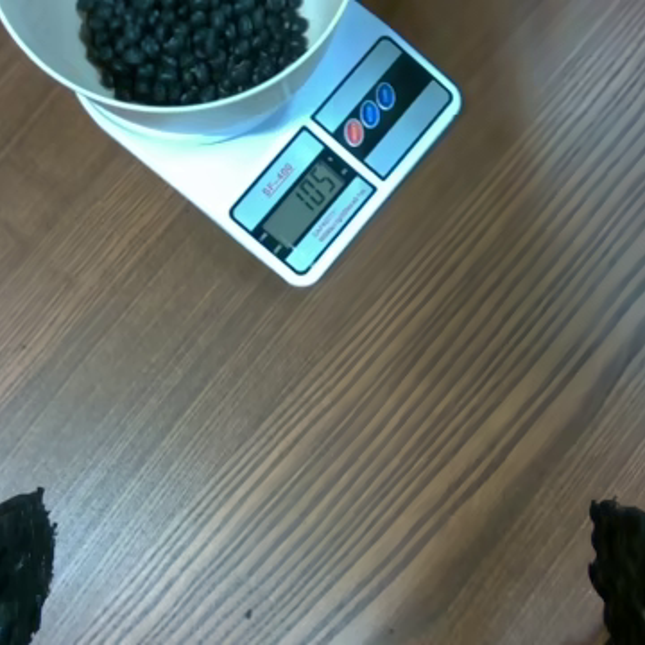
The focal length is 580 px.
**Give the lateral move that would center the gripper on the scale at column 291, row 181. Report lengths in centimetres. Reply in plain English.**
Taken left-right from the claw, the scale at column 291, row 181 is located 2.5 cm to the left.

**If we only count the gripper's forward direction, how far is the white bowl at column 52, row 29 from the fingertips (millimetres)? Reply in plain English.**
The axial distance from the jaws to the white bowl at column 52, row 29 is 236 mm.

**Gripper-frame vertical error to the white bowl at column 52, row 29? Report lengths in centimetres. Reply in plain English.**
The TCP, moving up or down in the gripper's frame to center on the white bowl at column 52, row 29, needs to go 7.7 cm up.

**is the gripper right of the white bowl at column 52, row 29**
yes

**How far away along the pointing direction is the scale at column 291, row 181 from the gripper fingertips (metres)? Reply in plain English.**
In the gripper's forward direction, the gap from the tips to the scale at column 291, row 181 measures 0.257 m.

